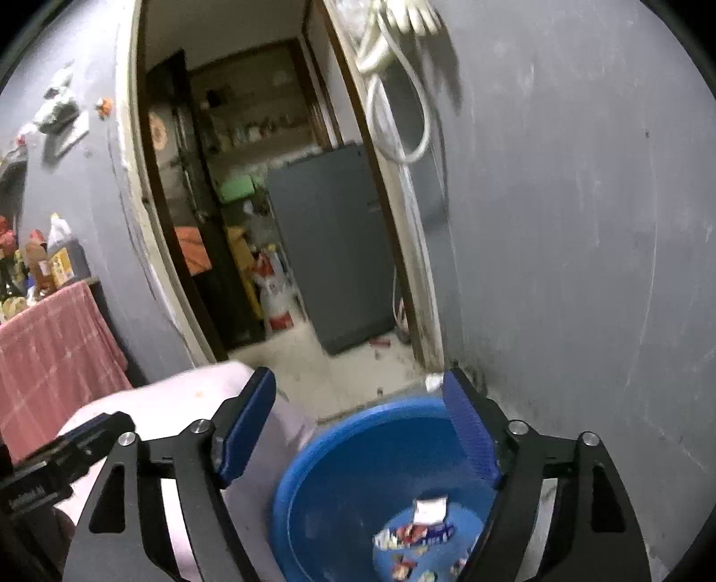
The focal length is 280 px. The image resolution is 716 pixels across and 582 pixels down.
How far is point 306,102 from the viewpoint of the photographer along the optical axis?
62.69 inches

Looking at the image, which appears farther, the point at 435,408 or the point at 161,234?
the point at 161,234

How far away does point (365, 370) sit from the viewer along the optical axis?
1111 millimetres

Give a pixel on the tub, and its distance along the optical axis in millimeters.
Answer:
(340, 470), 315 millimeters

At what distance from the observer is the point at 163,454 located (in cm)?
5.5

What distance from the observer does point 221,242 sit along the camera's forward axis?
4.574 feet

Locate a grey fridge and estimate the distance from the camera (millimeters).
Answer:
(336, 242), 1090 millimeters

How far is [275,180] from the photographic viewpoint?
3.119 feet

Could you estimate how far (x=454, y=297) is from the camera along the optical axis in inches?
33.52

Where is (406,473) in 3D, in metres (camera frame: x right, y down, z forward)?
(0.080, 0.274, 0.364)

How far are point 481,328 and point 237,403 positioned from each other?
81.5cm

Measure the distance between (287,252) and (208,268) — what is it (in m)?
0.671

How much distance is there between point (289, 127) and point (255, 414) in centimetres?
207.4

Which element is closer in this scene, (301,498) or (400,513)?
(301,498)

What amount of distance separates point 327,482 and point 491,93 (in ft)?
2.362

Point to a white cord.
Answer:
[394, 112]

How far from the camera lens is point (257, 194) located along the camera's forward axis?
1.536 metres

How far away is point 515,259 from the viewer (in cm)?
53.5

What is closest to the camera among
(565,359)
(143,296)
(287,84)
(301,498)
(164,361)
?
(301,498)

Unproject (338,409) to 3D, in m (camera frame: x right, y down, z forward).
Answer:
(-0.062, 0.402, 0.941)
